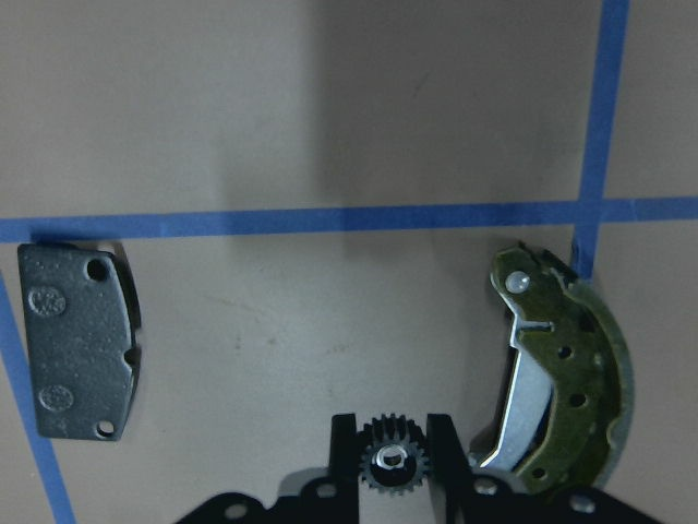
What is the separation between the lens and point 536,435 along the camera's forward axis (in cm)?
22.9

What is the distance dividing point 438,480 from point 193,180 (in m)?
0.14

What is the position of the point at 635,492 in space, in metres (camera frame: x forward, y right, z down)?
(0.265, 0.149, 0.120)

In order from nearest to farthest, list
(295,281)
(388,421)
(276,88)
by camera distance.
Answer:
1. (388,421)
2. (276,88)
3. (295,281)

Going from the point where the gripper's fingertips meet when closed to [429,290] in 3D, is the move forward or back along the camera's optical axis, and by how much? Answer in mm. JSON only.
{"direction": "forward", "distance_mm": 53}

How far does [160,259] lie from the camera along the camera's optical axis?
202mm

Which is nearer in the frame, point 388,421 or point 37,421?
point 388,421

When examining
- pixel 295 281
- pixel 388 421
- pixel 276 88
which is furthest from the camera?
pixel 295 281

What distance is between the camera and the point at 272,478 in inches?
9.70

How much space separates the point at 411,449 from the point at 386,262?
0.09 meters

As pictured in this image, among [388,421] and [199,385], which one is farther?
[199,385]

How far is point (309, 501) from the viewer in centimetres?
10.8

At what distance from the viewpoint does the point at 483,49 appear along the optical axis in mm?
180

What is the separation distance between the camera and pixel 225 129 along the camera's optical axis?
185 millimetres

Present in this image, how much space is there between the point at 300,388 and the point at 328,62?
5.40 inches

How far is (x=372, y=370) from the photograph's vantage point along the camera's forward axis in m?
0.23

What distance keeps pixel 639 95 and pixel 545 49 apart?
0.04 meters

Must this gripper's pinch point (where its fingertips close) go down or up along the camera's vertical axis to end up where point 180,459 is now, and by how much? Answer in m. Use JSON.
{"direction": "down", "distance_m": 0.035}

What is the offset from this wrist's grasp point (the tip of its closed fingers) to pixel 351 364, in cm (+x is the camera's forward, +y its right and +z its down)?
(6.5, -1.2, -1.3)

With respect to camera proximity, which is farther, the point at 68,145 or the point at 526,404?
the point at 526,404

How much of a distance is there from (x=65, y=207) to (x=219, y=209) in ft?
0.19

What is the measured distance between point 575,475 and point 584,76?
171 millimetres

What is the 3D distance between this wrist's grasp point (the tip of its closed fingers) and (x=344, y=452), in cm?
3.6

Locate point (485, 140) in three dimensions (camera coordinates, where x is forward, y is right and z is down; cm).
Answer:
(19.1, 5.1, -4.7)

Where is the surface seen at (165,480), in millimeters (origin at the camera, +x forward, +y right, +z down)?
(243, -90, 104)

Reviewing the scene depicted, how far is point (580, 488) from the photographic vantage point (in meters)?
0.11

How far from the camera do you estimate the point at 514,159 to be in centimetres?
19.5
